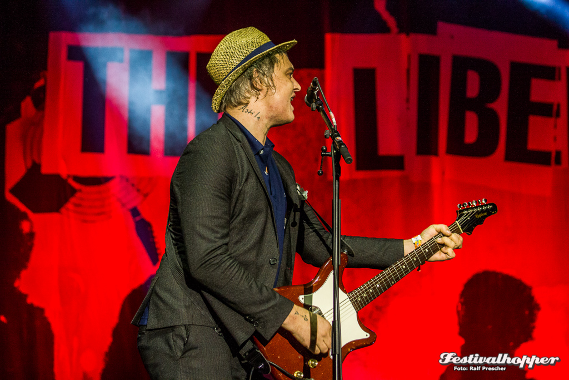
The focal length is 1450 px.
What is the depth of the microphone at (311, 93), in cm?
422.2
